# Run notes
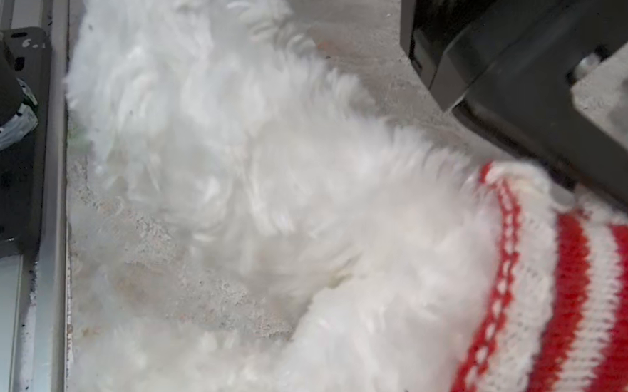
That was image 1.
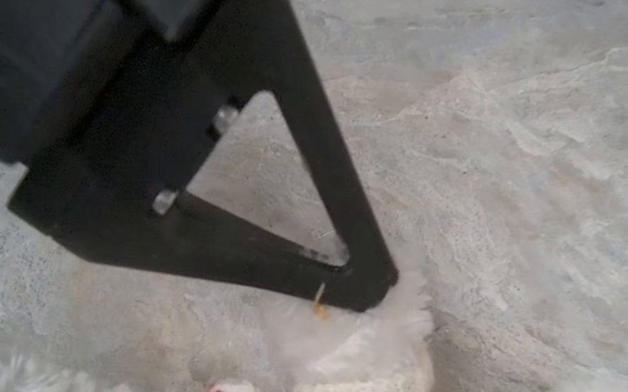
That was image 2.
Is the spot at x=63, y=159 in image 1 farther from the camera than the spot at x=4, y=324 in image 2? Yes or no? Yes.
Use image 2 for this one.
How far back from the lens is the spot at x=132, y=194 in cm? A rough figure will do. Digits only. 11
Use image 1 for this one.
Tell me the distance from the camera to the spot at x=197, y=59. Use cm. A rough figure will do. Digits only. 12
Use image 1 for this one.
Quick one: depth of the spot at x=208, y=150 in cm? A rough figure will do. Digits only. 12
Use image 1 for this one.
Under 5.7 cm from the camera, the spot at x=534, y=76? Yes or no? No.
